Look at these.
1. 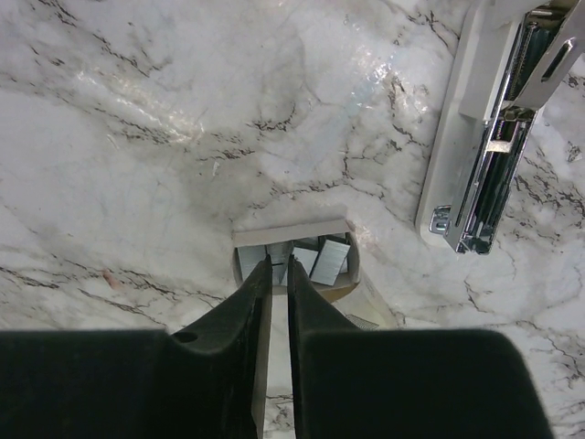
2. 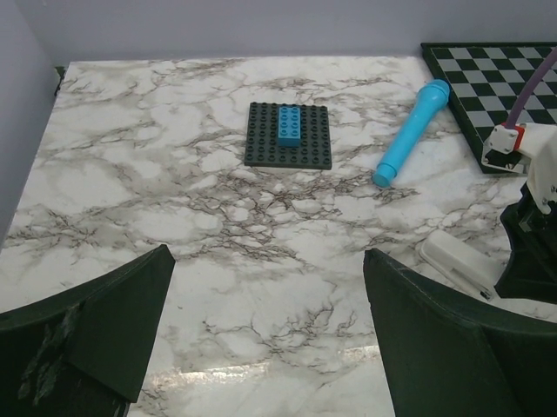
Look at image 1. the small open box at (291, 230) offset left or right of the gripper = right: 4mm
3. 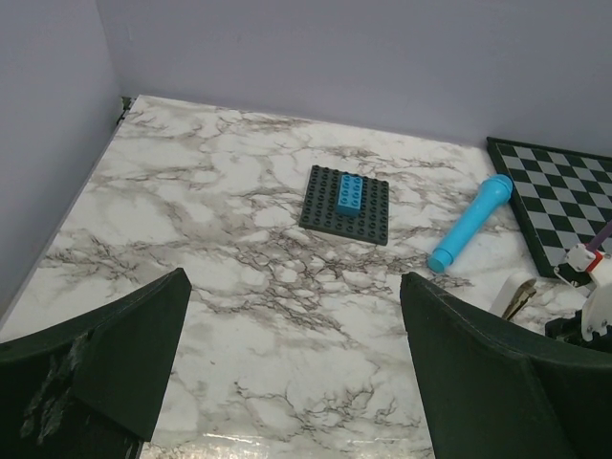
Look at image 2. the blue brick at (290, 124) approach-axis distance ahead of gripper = 343mm
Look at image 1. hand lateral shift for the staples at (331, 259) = right: 24mm
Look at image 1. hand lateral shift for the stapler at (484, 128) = right: 75mm
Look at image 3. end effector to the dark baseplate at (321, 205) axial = 304mm
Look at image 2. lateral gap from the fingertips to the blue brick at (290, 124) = right: 21mm
